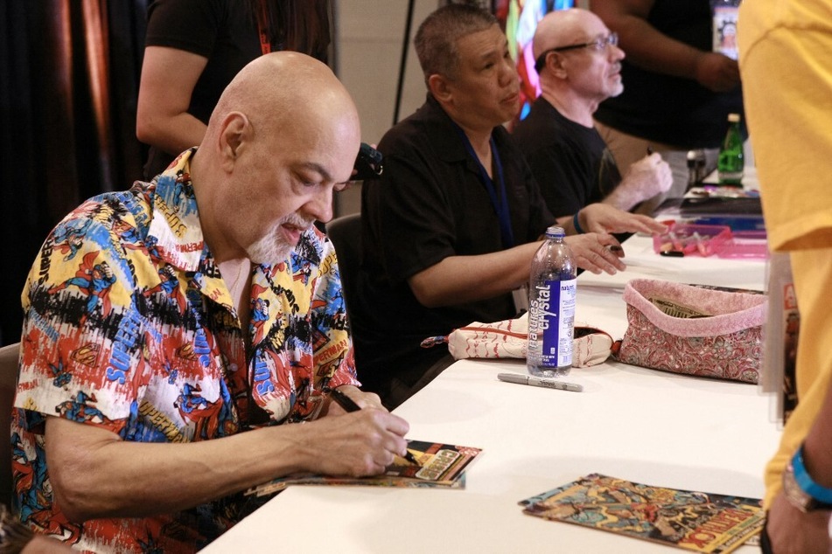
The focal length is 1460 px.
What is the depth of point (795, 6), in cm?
124.6
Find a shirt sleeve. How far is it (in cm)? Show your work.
Pixel: (80, 328)
Edges: (80, 421), (81, 206)
Apparent span = √((81 - 80)² + (421 - 206)²) = 215 px
Actual span ≈ 24.4 cm
Distance from the camera = focal length × actual span / apparent span = 1460 × 24.4 / 215 = 165.7 cm
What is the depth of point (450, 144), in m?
2.707
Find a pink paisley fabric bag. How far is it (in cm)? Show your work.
Pixel: (692, 329)
Edges: (627, 319), (762, 342)
Apparent span = √((762 - 627)² + (342 - 319)²) = 137 px
Actual span ≈ 19.1 cm
Distance from the camera = focal length × actual span / apparent span = 1460 × 19.1 / 137 = 203.5 cm
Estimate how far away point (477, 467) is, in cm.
169.9
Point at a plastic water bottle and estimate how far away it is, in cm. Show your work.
Pixel: (552, 307)
Edges: (548, 375), (554, 226)
Apparent span = √((554 - 548)² + (375 - 226)²) = 149 px
Actual span ≈ 20.3 cm
Distance from the camera = focal length × actual span / apparent span = 1460 × 20.3 / 149 = 198.9 cm
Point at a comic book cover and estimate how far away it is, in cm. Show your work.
Pixel: (398, 472)
Edges: (246, 491), (480, 451)
Apparent span = √((480 - 246)² + (491 - 451)²) = 237 px
Actual span ≈ 27.4 cm
Distance from the camera = focal length × actual span / apparent span = 1460 × 27.4 / 237 = 168.8 cm
